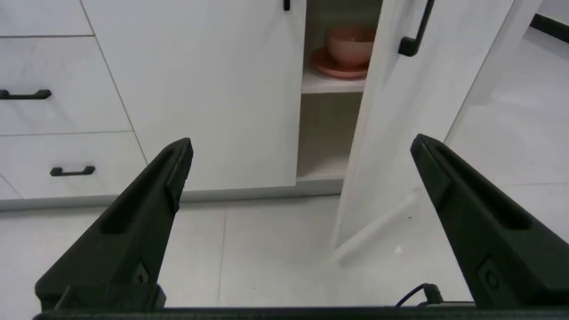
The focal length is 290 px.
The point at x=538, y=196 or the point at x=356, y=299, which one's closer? point at x=356, y=299
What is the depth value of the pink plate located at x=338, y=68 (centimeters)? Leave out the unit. 68.5
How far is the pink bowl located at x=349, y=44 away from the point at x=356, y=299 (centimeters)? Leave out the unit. 59.4
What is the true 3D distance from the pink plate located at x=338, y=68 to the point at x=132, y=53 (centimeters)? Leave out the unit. 43.6
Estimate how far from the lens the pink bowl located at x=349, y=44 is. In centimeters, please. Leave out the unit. 65.0
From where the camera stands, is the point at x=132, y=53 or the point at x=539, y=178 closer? point at x=132, y=53
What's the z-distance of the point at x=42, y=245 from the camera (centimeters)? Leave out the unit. 78.6
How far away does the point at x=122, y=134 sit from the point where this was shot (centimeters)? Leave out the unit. 66.8
